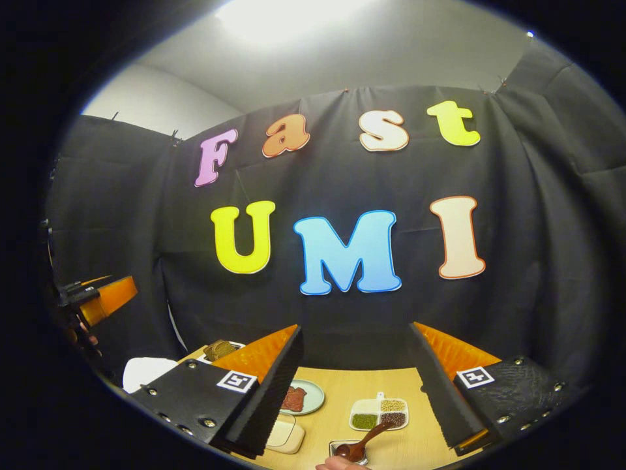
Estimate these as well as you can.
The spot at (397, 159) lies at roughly 26.9 inches from the camera.
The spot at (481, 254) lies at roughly 21.4 inches from the camera.
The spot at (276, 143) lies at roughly 33.0 inches from the camera.
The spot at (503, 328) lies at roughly 17.5 inches from the camera.
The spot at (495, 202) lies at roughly 21.1 inches from the camera.
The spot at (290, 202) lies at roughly 31.0 inches from the camera.
